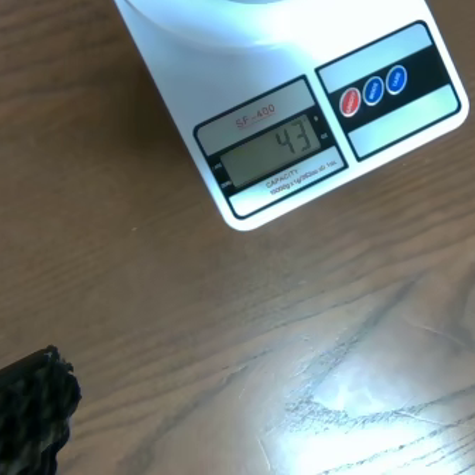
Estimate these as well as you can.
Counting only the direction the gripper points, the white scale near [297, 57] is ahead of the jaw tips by 188mm.
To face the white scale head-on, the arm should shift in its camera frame up.
